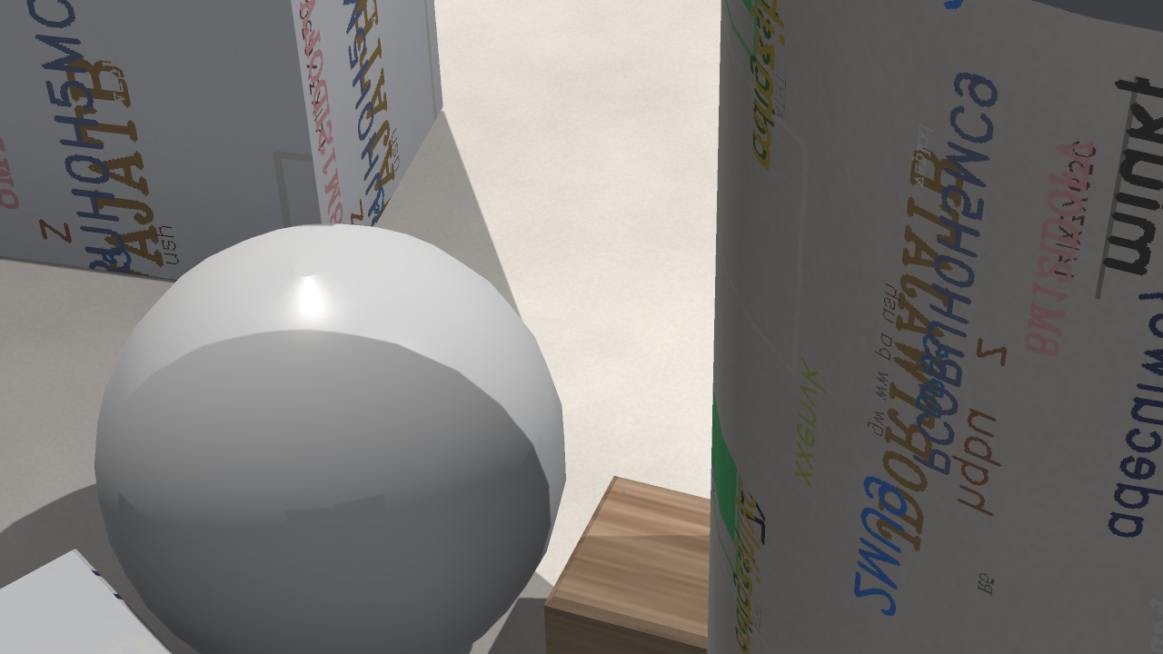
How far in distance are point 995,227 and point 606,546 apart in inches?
5.41

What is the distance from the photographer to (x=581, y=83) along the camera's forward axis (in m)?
0.415

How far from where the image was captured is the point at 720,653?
20.2 centimetres

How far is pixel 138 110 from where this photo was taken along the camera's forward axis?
0.337 m

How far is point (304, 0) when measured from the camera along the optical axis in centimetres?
32.1

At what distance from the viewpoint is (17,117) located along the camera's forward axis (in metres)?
0.345

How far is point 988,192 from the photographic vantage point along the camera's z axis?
13.3cm

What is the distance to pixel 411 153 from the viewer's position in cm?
38.9

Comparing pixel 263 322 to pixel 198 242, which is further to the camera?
pixel 198 242

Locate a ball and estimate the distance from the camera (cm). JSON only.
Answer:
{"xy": [330, 449], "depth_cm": 23.8}

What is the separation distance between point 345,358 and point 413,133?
0.154 m

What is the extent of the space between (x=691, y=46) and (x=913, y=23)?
0.978 feet

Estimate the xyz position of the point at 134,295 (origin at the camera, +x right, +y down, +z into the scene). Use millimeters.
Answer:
(-85, -6, 358)

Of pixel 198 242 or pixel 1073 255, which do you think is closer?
pixel 1073 255

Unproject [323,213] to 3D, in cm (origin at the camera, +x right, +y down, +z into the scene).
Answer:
(-4.7, -2.1, 34.3)

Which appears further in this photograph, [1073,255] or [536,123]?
[536,123]

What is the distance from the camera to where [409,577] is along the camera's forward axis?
244 mm
